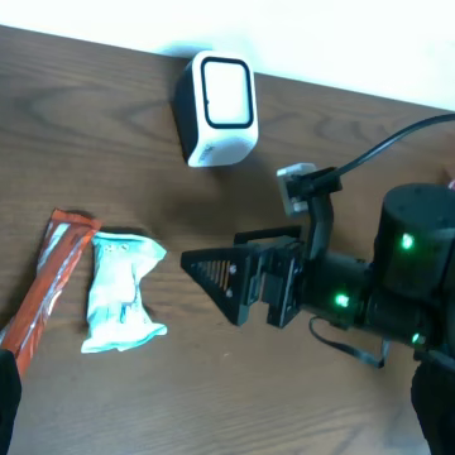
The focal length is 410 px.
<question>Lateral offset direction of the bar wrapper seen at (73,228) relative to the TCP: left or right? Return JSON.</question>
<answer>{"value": "left"}</answer>
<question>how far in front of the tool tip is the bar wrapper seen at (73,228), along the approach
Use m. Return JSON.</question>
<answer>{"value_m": 0.302}</answer>
